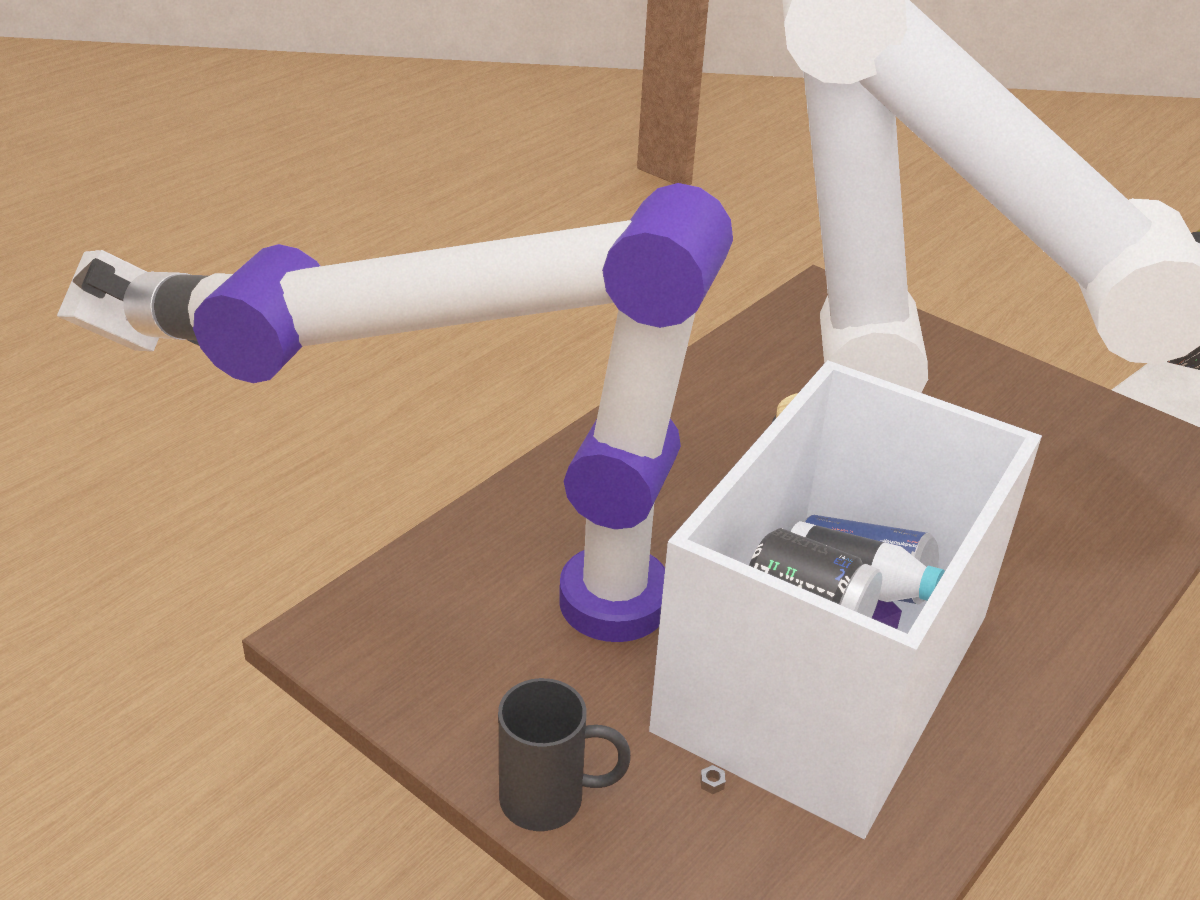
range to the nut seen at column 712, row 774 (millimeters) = 1092
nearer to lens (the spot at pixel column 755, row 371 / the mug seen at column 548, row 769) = mug seen at column 548, row 769
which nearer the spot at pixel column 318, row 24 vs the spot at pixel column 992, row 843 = spot at pixel column 992, row 843
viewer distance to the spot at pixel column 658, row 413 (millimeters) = 1075
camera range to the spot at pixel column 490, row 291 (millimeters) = 1000
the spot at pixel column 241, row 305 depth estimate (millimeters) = 1001
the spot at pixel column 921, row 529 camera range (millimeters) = 1230
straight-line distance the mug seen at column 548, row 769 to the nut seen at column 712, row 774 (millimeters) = 165
